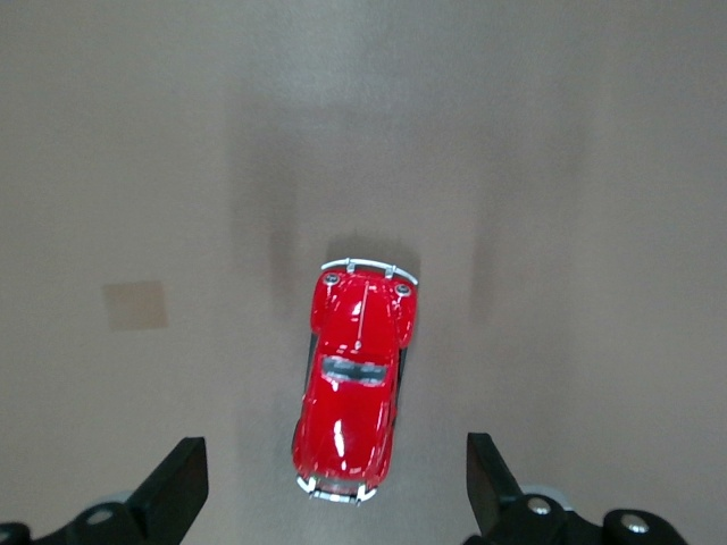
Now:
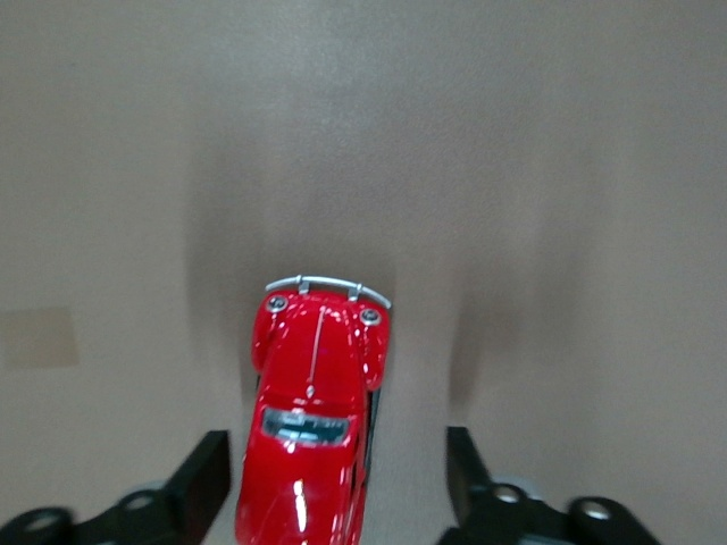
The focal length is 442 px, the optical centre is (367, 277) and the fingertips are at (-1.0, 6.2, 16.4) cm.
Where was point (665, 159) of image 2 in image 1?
[633, 172]
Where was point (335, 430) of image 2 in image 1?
[377, 375]
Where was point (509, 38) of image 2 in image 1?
[513, 76]
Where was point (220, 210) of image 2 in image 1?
[275, 206]
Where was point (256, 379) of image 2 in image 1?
[310, 336]
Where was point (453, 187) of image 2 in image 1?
[467, 191]
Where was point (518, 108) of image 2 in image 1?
[519, 130]
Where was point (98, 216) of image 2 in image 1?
[180, 210]
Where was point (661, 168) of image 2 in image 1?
[630, 179]
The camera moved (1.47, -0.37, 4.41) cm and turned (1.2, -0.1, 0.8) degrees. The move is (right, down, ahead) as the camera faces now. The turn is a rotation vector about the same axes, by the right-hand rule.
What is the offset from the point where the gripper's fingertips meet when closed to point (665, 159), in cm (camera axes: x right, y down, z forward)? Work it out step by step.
Match in image 1: (633, 172)
Lens distortion: small
Corrected for the turn = (633, 172) rotated by (-1.2, 0.1, -0.8) degrees = (631, 178)
Shift in x = 631 − 665 = -34 px
Pixels from centre = 631 − 367 = 264 px
Depth = (focal length × move right − pixels from centre × move ahead) / shift = (442 × 1.47 − 264 × 4.41) / (-34) = (649.74 − 1164.24) / (-34) = -514.5 / (-34) = 15.1 cm
Right of the camera ≈ 10.4 cm
Down from the camera ≈ -4.1 cm
From the fingertips = (right, down, depth) − fingertips = (10.4, -4.1, 15.1) − (-1.0, 6.2, 16.4) = (11.4, -10.3, -1.3) cm
Is that point where the fingertips would close? no
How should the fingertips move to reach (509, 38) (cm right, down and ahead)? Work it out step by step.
Match in image 1: (513, 76)
Lens distortion: small
Corrected for the turn = (513, 76) rotated by (-1.2, 0.1, -0.8) degrees = (510, 85)
Shift in y = 85 − 38 = 47 px
Pixels from centre = 85 − 277 = -192 px
Depth = (focal length × move down − pixels from centre × move ahead) / shift = (442 × (-0.37) − (-192) × 4.41) / 47 = (-163.54 − (-846.72)) / 47 = 683.18 / 47 = 14.5 cm
Right of the camera ≈ 4.7 cm
Down from the camera ≈ -8.0 cm
From the fingertips = (right, down, depth) − fingertips = (4.7, -8.0, 14.5) − (-1.0, 6.2, 16.4) = (5.7, -14.2, -1.9) cm
Is that point where the fingertips would close? no
